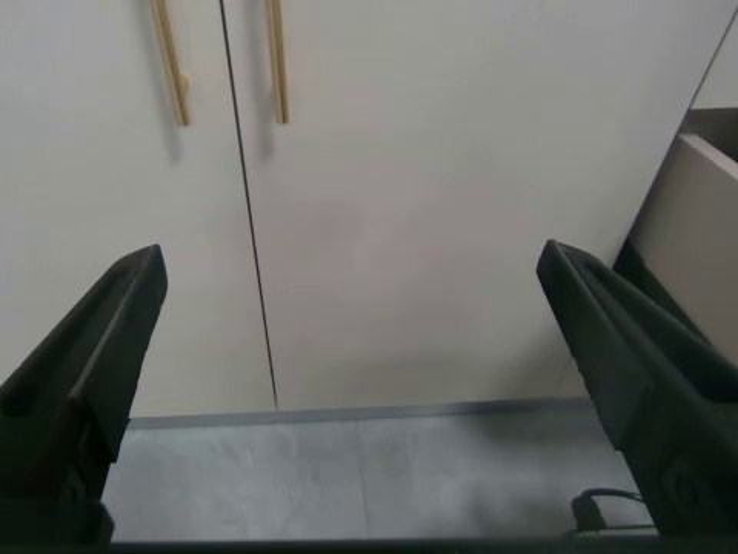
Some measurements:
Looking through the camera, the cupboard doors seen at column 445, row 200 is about 474 mm away.
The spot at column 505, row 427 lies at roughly 795 mm from the camera.
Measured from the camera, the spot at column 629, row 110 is 438 mm away.
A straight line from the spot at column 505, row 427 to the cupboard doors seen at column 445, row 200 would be 462 mm long.
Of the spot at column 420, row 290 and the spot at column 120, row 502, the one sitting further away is the spot at column 120, row 502.
